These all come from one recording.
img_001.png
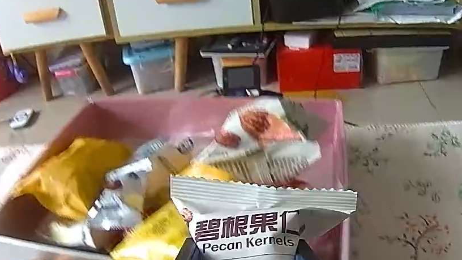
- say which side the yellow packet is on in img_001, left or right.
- left
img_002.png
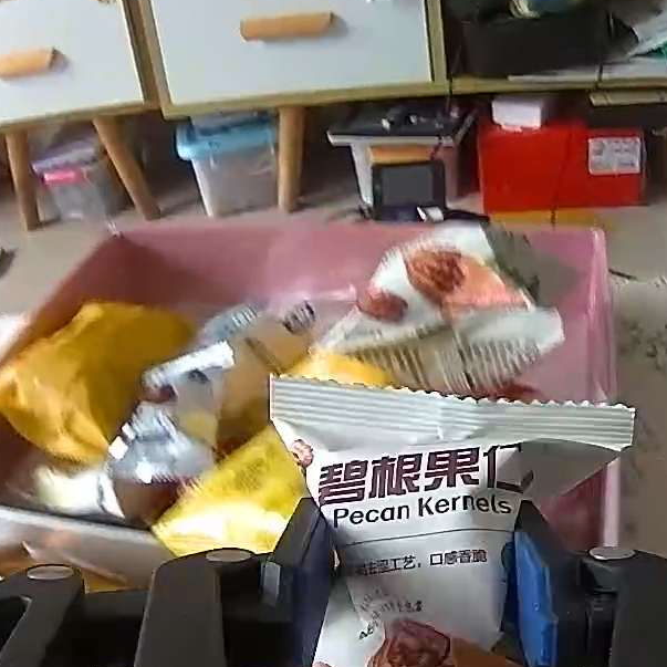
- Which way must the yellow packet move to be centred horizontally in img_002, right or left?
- right
